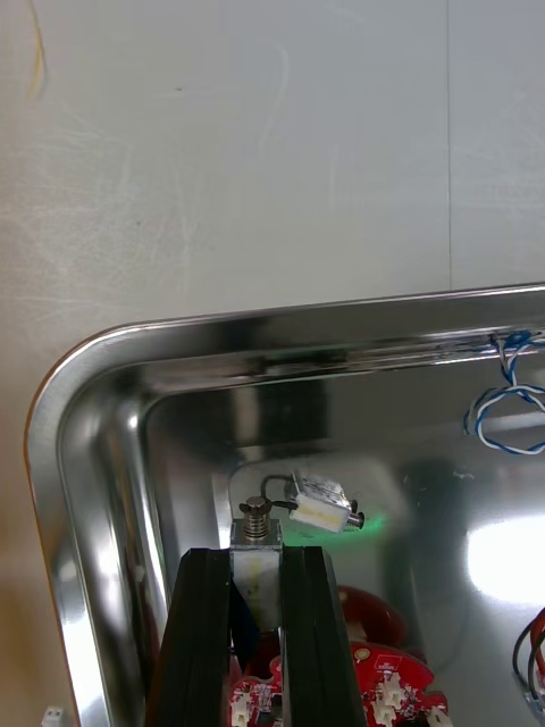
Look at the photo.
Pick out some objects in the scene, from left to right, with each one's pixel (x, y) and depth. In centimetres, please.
1. silver metal tray: [141, 442], 16.2 cm
2. white plastic connector: [241, 709], 16.6 cm
3. red circuit board: [375, 665], 16.7 cm
4. white plastic connector: [384, 715], 16.7 cm
5. white plastic connector: [394, 695], 16.8 cm
6. white plastic connector: [436, 717], 17.6 cm
7. blue and white wire: [509, 350], 16.4 cm

